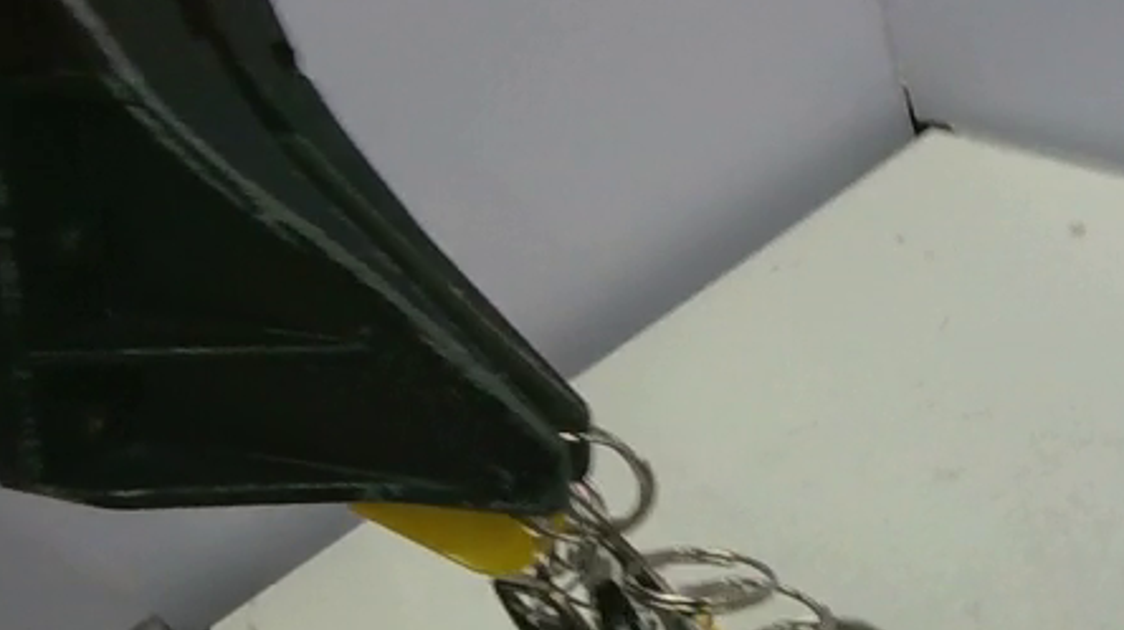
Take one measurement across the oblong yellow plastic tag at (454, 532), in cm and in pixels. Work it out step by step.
Physical span: about 2.6 cm
Opposite edges: (370, 504), (535, 559)
Span in the image = sqrt((535 - 370)^2 + (559 - 504)^2) = 174 px
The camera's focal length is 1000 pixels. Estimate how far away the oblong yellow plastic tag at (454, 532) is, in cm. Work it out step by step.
Depth = focal length * physical span / span in the image = 1000 * 2.6 / 174 = 14.9 cm
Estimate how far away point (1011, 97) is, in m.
0.784
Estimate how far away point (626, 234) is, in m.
0.794
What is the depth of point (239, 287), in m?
0.136
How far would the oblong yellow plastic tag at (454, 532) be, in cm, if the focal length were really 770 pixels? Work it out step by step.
Depth = focal length * physical span / span in the image = 770 * 2.6 / 174 = 11.5 cm
